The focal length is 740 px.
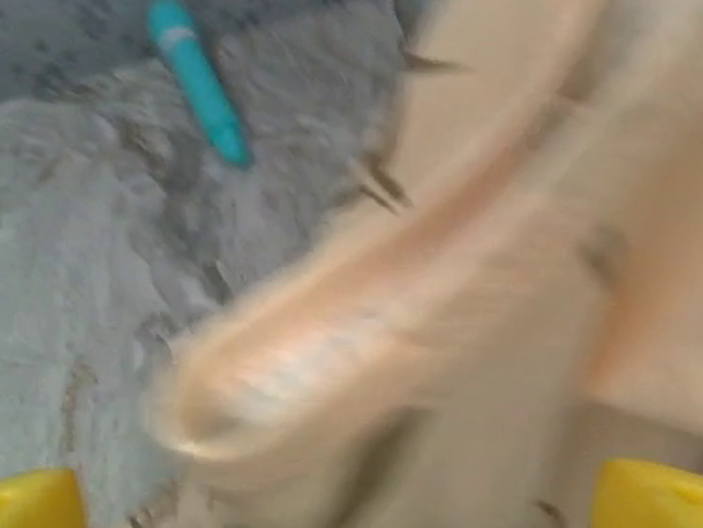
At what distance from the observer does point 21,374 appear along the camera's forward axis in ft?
1.580

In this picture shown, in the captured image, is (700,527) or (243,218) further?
(243,218)

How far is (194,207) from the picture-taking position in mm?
594

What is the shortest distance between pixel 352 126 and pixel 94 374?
0.326 m

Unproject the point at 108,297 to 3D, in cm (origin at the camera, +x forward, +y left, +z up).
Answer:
(52.9, 17.7, -2.4)

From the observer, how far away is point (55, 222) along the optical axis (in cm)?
57.3

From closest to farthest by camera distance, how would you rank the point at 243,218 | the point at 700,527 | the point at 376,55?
the point at 700,527, the point at 243,218, the point at 376,55

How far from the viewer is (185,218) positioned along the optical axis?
0.585 meters

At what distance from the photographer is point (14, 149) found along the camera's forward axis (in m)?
0.623

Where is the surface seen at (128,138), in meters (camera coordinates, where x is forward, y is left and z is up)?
(0.644, 0.199, 0.112)

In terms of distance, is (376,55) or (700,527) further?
(376,55)

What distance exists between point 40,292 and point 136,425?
135 millimetres

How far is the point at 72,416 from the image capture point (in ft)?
1.528

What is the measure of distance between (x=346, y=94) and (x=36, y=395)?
1.306ft

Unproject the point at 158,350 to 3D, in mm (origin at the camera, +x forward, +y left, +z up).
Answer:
(503, 132, -59)

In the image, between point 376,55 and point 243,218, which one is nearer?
point 243,218

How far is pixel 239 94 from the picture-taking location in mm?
698

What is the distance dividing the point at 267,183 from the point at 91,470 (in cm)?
27.6

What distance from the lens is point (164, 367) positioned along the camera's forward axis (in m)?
0.495

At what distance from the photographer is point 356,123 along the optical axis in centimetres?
68.2

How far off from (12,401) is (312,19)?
1.698 feet

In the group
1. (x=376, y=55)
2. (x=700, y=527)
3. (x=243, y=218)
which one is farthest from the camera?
(x=376, y=55)

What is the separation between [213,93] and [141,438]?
322 millimetres
